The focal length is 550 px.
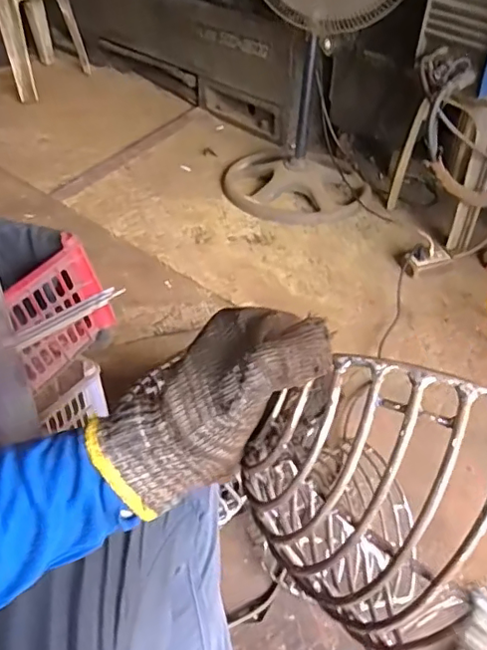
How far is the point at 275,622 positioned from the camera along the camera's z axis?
2.604 feet

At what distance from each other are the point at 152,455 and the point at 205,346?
0.070 metres

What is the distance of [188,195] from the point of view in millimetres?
1685

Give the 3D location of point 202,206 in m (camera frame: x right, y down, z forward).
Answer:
(-0.122, -0.357, 1.654)

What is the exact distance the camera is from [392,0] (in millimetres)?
1281

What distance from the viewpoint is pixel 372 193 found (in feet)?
5.542

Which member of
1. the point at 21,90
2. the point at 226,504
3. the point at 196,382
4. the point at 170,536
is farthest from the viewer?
the point at 21,90

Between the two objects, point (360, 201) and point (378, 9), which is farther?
point (360, 201)

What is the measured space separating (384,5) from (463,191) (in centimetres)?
49.3

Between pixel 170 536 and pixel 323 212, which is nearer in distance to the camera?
pixel 170 536

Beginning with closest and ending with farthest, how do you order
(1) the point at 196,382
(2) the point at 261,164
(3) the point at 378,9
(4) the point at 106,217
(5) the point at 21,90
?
(1) the point at 196,382 → (3) the point at 378,9 → (4) the point at 106,217 → (2) the point at 261,164 → (5) the point at 21,90

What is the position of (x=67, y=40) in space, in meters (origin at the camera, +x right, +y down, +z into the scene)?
(-0.812, -1.314, 2.516)

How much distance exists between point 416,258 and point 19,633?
120.4 cm

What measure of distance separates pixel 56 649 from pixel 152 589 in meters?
0.088

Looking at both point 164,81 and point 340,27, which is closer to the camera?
point 340,27

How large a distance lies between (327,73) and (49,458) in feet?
5.312

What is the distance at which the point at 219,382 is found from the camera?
312 mm

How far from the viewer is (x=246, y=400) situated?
0.307 metres

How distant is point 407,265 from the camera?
1.380 metres

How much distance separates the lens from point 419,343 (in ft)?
4.131

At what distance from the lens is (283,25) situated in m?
1.719

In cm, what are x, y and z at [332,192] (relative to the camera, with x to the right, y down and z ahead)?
(27.8, -41.6, 170.5)

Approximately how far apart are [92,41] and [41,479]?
2396 millimetres
